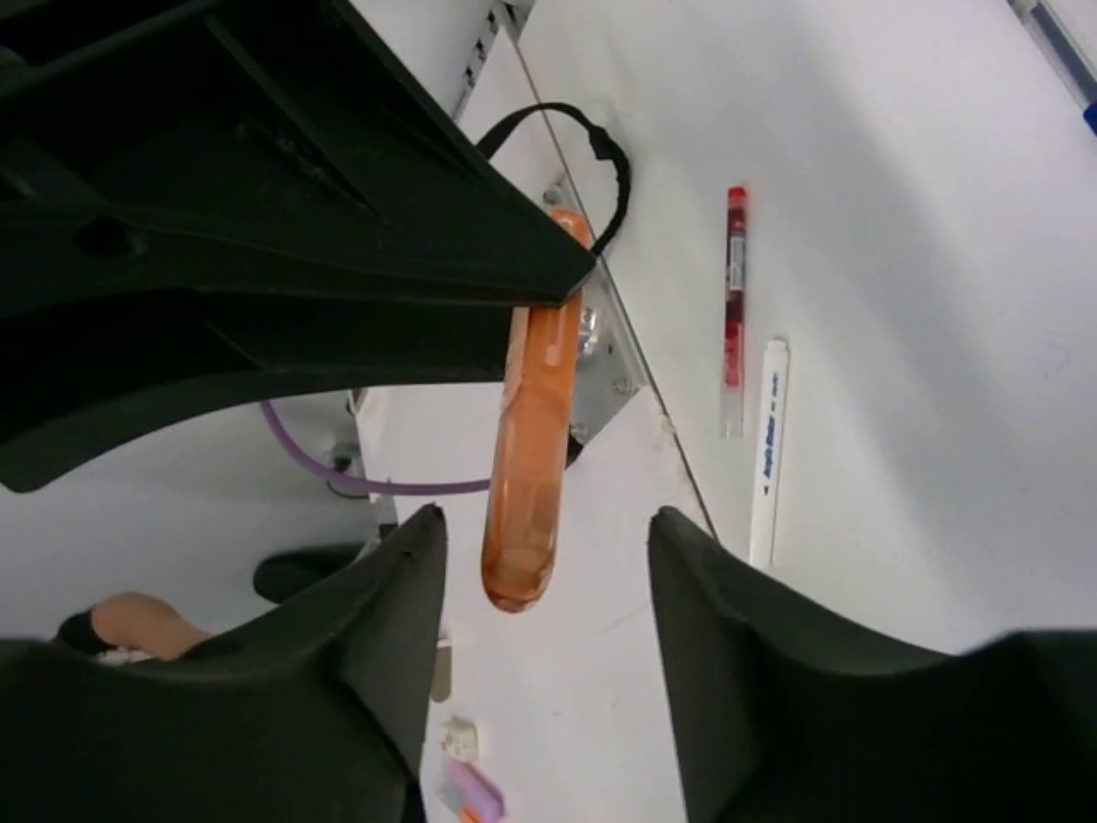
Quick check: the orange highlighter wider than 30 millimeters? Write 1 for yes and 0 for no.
0

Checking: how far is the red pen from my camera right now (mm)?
376

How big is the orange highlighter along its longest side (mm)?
55

